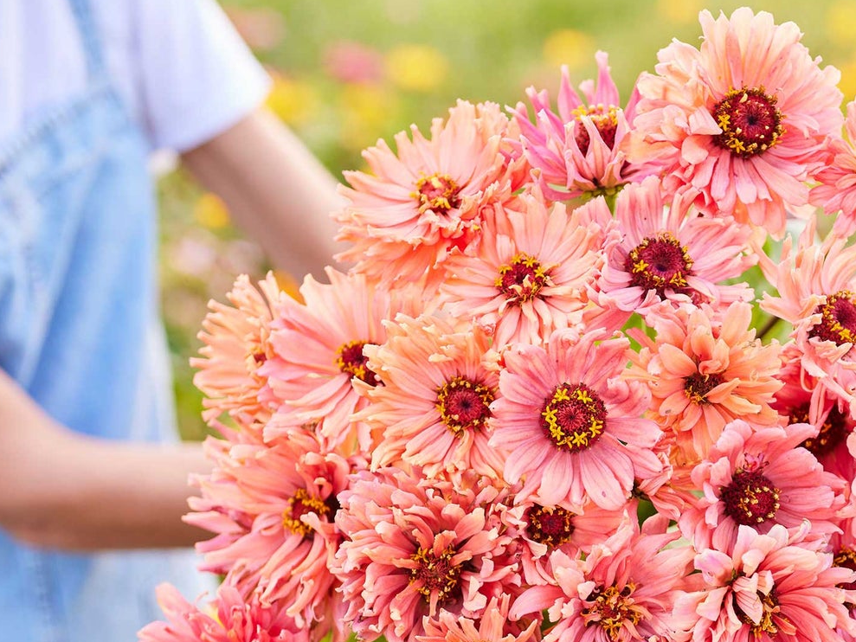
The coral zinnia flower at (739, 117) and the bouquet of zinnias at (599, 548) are 16.6 cm apart.
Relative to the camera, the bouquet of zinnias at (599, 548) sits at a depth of 59.5 cm.
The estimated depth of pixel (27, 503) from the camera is 89.5 cm.
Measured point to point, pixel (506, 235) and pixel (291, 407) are 9.9 cm apart.
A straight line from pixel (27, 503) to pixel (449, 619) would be 37.4 cm long.
